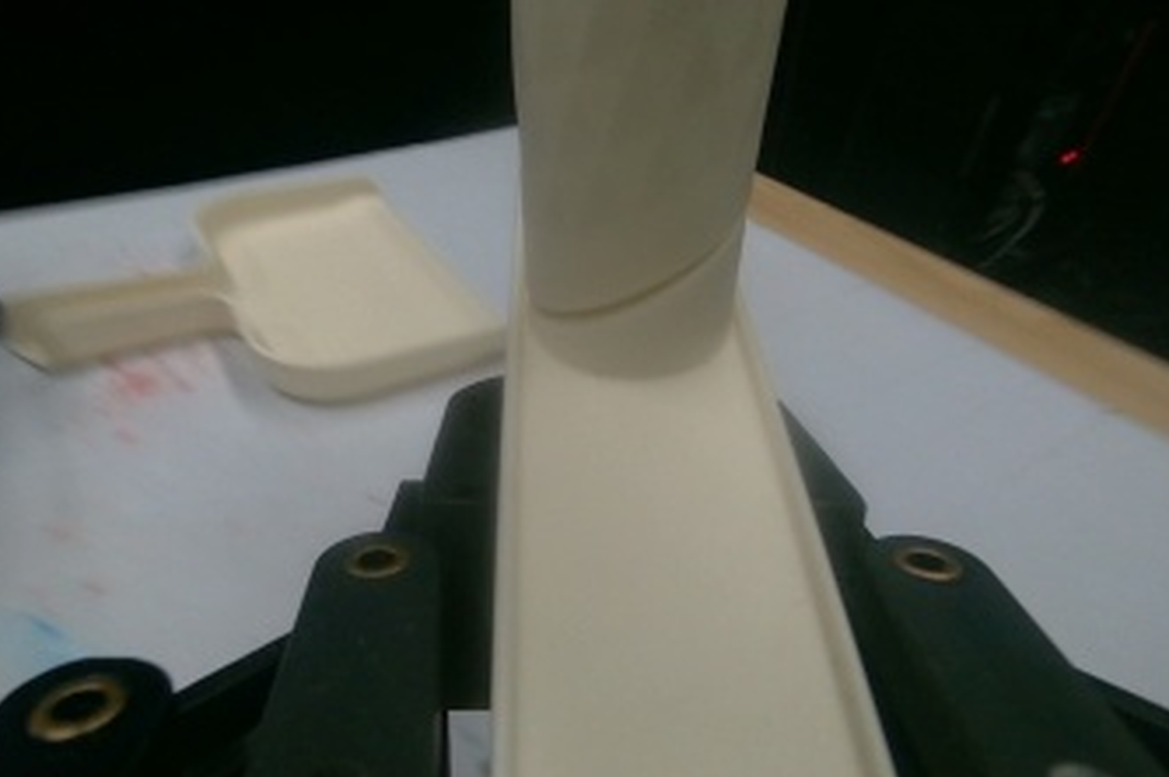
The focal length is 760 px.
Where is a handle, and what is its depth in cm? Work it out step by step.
Position in the image: (78, 323)
Endpoints: (5, 340), (221, 299)
Size in the image = sqrt((221 - 5)^2 + (340 - 299)^2) = 220 px
Real size ≈ 8.7 cm
Depth = focal length * real size / size in the image = 760 * 8.7 / 220 = 30.1 cm
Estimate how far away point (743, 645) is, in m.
0.069
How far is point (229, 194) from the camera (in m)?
0.383
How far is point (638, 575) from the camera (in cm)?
7.4
